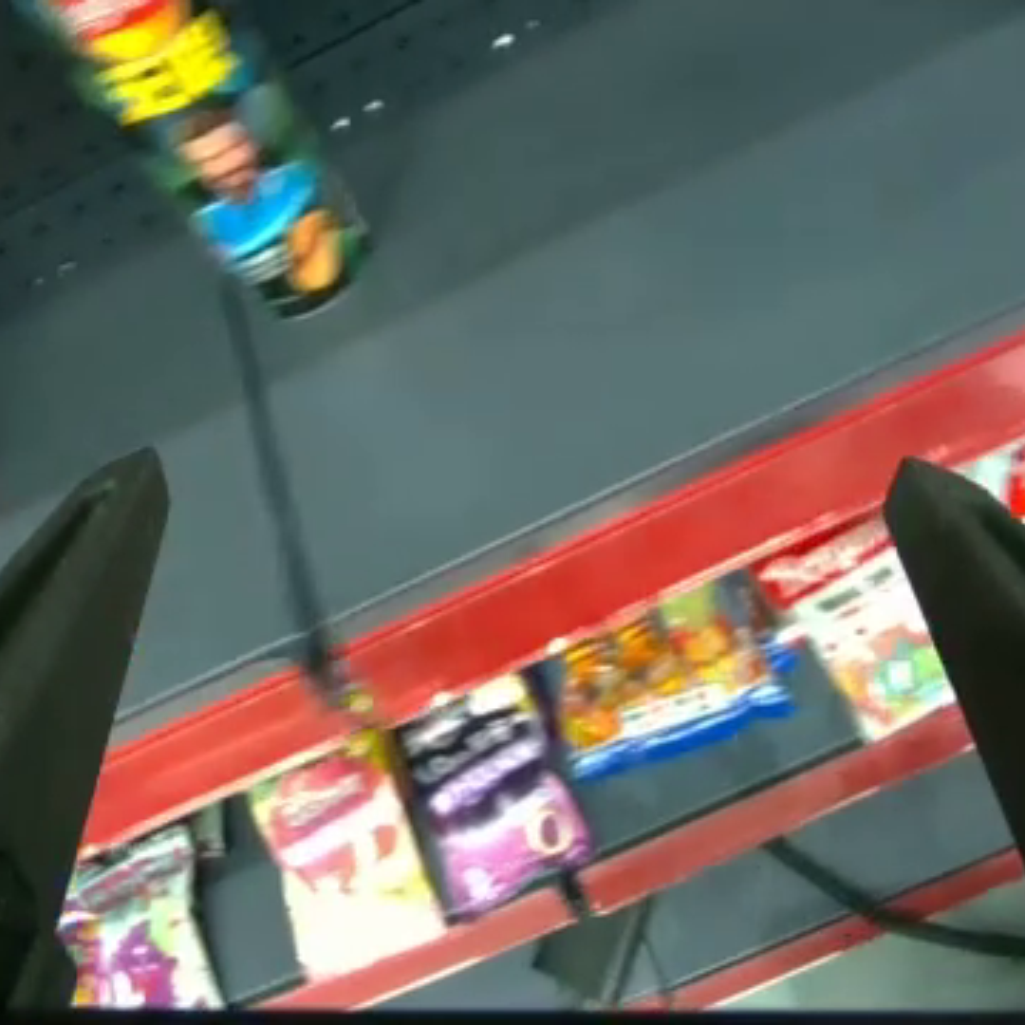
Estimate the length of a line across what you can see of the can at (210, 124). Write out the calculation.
Physical size ≈ 6.4 cm
Edge pixels: (151, 171), (274, 75)
Size in pixels = √((274 − 151)² + (171 − 75)²) = 156 px
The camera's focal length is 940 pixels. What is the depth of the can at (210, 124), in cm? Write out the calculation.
Distance from the camera = focal length × physical size ÷ size in pixels = 940 × 6.4 ÷ 156 = 38.6 cm
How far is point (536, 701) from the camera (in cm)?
73.5
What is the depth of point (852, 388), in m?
0.329
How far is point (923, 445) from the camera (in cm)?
33.4
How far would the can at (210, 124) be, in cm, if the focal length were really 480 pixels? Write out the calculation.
Distance from the camera = focal length × physical size ÷ size in pixels = 480 × 6.4 ÷ 156 = 19.7 cm
